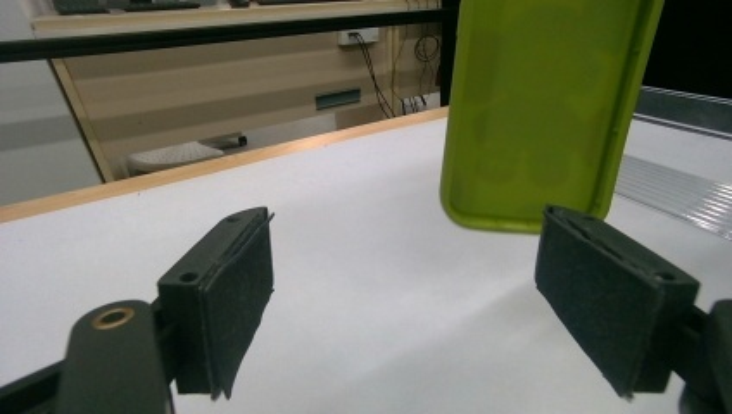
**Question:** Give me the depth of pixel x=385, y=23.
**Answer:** Roughly 122 cm.

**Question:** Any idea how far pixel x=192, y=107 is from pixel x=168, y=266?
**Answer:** Roughly 121 cm.

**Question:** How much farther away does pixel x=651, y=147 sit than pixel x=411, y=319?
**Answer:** Roughly 21 cm.

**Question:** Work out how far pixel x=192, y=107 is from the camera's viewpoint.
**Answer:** Roughly 131 cm.

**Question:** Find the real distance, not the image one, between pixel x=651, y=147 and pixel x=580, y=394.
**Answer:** Roughly 37 cm.

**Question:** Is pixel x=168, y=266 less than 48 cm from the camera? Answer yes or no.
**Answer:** Yes.

